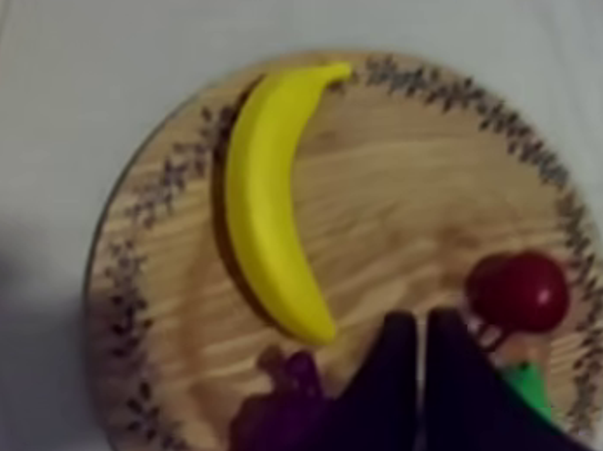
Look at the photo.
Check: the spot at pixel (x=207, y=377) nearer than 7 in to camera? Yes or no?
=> No
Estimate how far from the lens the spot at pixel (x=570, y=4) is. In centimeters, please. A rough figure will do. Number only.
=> 47
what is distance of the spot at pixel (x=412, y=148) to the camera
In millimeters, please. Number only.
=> 401
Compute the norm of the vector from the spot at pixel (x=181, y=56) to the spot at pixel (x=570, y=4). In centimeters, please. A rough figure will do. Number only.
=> 30
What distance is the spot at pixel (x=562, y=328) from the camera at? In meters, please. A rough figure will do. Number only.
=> 0.41
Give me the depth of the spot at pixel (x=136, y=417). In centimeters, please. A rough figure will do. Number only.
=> 33
